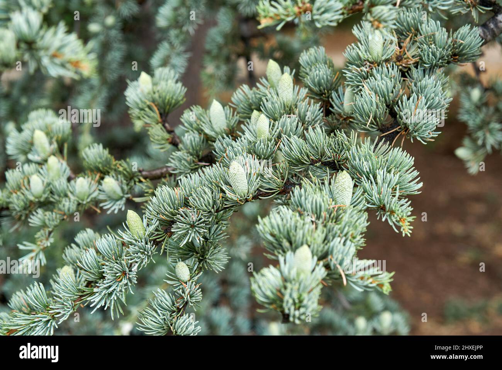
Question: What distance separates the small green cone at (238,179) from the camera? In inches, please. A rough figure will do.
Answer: About 24 in.

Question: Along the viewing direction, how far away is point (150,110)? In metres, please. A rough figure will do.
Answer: About 0.77 m.

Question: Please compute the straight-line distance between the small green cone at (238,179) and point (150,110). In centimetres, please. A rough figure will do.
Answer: About 22 cm.

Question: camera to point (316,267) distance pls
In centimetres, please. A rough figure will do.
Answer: About 56 cm.

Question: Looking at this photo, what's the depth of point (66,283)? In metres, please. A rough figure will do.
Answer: About 0.64 m.

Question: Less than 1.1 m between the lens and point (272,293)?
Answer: Yes.

